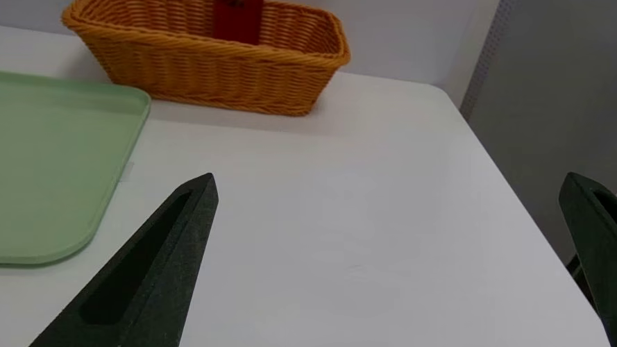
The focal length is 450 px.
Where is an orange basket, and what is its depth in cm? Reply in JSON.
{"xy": [293, 57], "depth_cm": 46.2}
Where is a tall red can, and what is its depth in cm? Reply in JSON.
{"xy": [234, 0], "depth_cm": 52.2}
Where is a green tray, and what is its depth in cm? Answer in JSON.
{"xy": [19, 140], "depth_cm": 40.2}
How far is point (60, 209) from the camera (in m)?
0.348
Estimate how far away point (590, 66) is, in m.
0.781
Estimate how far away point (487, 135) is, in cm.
88.3
